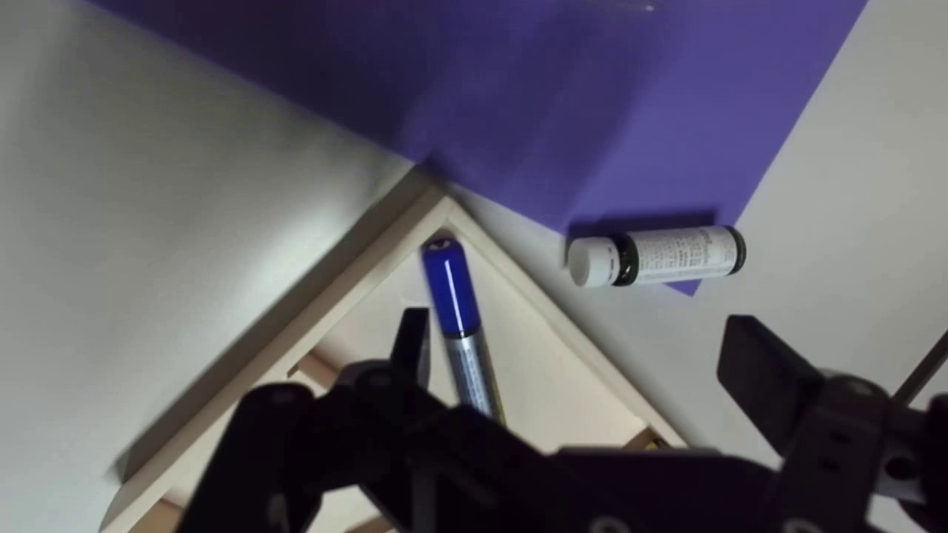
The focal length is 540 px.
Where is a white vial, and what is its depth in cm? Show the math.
Position in the image: (660, 255)
Edge pixels: (565, 264), (746, 248)
Size in the image = √((746 − 565)² + (264 − 248)²) = 182 px
Physical size ≈ 8.1 cm
Distance from the camera = focal length × physical size / size in the image = 540 × 8.1 / 182 = 24.0 cm
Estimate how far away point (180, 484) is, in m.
0.225
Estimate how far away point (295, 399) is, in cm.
10.7
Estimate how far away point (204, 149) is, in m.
0.192
